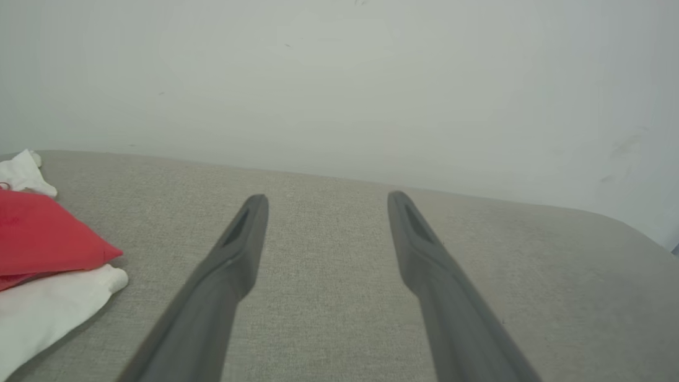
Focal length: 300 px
viewer distance to pixel <627, 328> ... 308mm
measured depth of pixel <503, 56> ... 567mm
depth reading for pixel <177, 25> ... 479mm
pixel <79, 300> or pixel <377, 104> nearer camera ... pixel <79, 300>
pixel <111, 351> or pixel <508, 8> in front ... pixel <111, 351>
range pixel <177, 25> to pixel <111, 351> ... 480mm
